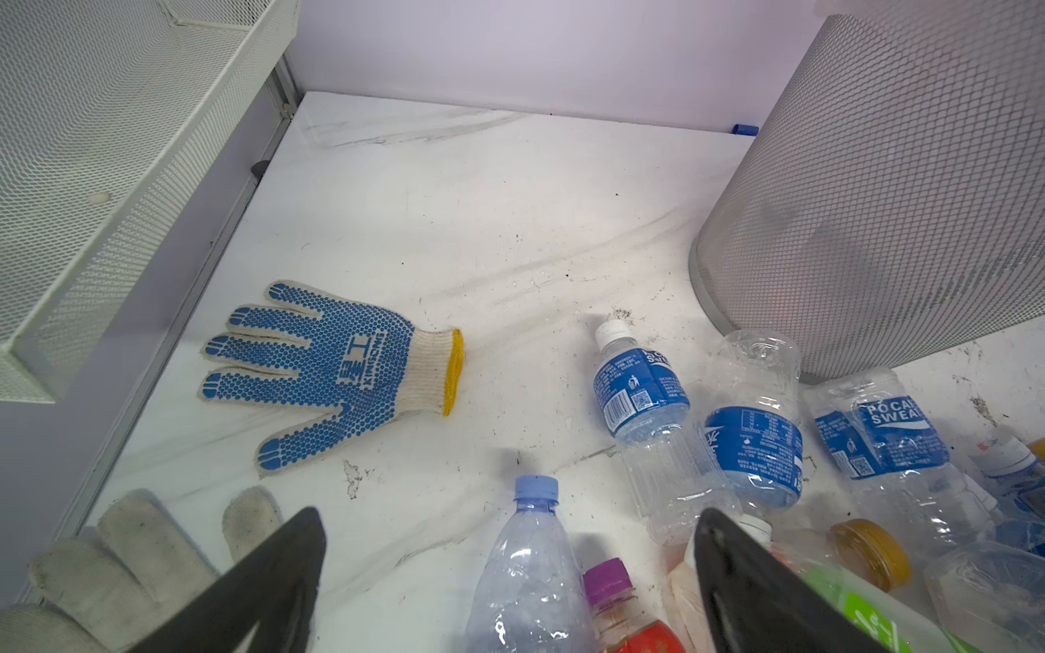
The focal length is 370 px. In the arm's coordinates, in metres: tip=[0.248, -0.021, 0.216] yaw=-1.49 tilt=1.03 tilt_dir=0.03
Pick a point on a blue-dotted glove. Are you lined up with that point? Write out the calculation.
Blue-dotted glove: at (339, 355)
Spot straight below the gripper: (490, 556)
Gap right in the image ≈ -0.137 m
Gap up in the image ≈ 0.147 m
Image right, in the arm's axes = (cos(yaw), sin(yaw)) = (cos(-1.49), sin(-1.49)) = (0.081, -0.997)
Image up, in the arm's axes = (-sin(yaw), cos(yaw)) = (0.997, 0.081)
Move = gap right × image right + gap up × image up = -0.137 × (0.081, -0.997) + 0.147 × (0.997, 0.081) = (0.135, 0.148) m
Target = tip + move = (0.248, -0.021) + (0.135, 0.148) = (0.383, 0.127) m
Length of the move = √(0.135² + 0.148²) = 0.200 m
Lined up (within 0.02 m)? 0.200 ≥ 0.02, so no
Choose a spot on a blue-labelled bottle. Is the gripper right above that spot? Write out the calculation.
Blue-labelled bottle: at (676, 479)
Spot straight below the gripper: (490, 556)
Gap right in the image ≈ 0.118 m
Gap up in the image ≈ 0.038 m
Image right, in the arm's axes = (cos(yaw), sin(yaw)) = (cos(-1.49), sin(-1.49)) = (0.081, -0.997)
Image up, in the arm's axes = (-sin(yaw), cos(yaw)) = (0.997, 0.081)
Move = gap right × image right + gap up × image up = 0.118 × (0.081, -0.997) + 0.038 × (0.997, 0.081) = (0.047, -0.115) m
Target = tip + move = (0.248, -0.021) + (0.047, -0.115) = (0.295, -0.136) m
Length of the move = √(0.047² + (-0.115)²) = 0.124 m
Lined up (within 0.02 m)? 0.124 ≥ 0.02, so no
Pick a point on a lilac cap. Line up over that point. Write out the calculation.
Lilac cap: at (607, 581)
Spot straight below the gripper: (490, 556)
Gap right in the image ≈ 0.077 m
Gap up in the image ≈ -0.013 m
Image right, in the arm's axes = (cos(yaw), sin(yaw)) = (cos(-1.49), sin(-1.49)) = (0.081, -0.997)
Image up, in the arm's axes = (-sin(yaw), cos(yaw)) = (0.997, 0.081)
Move = gap right × image right + gap up × image up = 0.077 × (0.081, -0.997) + (-0.013) × (0.997, 0.081) = (-0.007, -0.078) m
Target = tip + move = (0.248, -0.021) + (-0.007, -0.078) = (0.241, -0.099) m
Length of the move = √((-0.007)² + (-0.078)²) = 0.078 m
Lined up before moving (within 0.02 m)? 0.078 ≥ 0.02, so no
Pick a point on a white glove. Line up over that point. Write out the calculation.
White glove: at (121, 595)
Spot straight below the gripper: (490, 556)
Gap right in the image ≈ -0.236 m
Gap up in the image ≈ -0.017 m
Image right, in the arm's axes = (cos(yaw), sin(yaw)) = (cos(-1.49), sin(-1.49)) = (0.081, -0.997)
Image up, in the arm's axes = (-sin(yaw), cos(yaw)) = (0.997, 0.081)
Move = gap right × image right + gap up × image up = -0.236 × (0.081, -0.997) + (-0.017) × (0.997, 0.081) = (-0.036, 0.234) m
Target = tip + move = (0.248, -0.021) + (-0.036, 0.234) = (0.212, 0.213) m
Length of the move = √((-0.036)² + 0.234²) = 0.237 m
Lined up before moving (within 0.02 m)? 0.237 ≥ 0.02, so no
